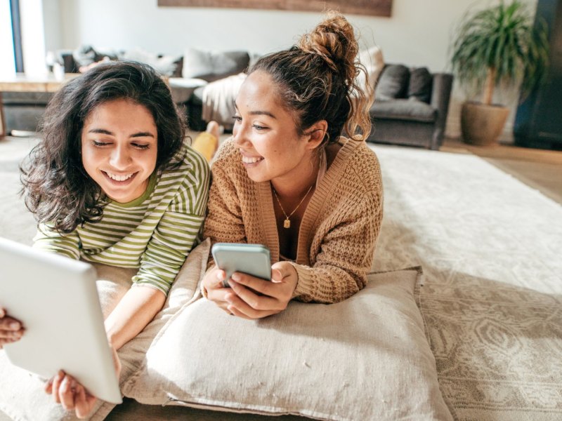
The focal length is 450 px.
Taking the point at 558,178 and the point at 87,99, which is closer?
the point at 87,99

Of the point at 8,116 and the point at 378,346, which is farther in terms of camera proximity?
the point at 8,116

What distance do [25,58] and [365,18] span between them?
3999mm

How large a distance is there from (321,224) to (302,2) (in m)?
4.66

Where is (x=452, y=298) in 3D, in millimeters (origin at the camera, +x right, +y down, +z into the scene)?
(584, 300, 1540)

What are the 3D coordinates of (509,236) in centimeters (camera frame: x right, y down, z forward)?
(111, 12, 219)

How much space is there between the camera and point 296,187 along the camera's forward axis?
1.38 meters

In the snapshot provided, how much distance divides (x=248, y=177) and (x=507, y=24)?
4.50 meters

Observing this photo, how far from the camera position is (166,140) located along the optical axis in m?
1.20

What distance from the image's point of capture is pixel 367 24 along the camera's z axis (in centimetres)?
519

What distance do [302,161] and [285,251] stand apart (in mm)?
322

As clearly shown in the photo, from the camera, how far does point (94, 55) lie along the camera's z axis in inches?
182

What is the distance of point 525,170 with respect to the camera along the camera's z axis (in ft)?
12.5

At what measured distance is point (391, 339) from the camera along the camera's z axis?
3.18 ft

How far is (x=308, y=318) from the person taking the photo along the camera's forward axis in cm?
101

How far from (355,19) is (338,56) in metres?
4.46

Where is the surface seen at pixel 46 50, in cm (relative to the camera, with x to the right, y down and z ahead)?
(-274, -187, 530)

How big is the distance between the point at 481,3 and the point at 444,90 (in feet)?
5.26

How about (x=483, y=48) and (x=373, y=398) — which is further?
(x=483, y=48)

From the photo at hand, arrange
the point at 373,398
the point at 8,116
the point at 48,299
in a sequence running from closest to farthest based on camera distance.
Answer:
the point at 48,299, the point at 373,398, the point at 8,116

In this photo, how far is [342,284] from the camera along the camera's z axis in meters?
1.16

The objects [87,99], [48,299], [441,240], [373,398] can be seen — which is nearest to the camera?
[48,299]

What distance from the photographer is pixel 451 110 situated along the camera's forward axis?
547cm
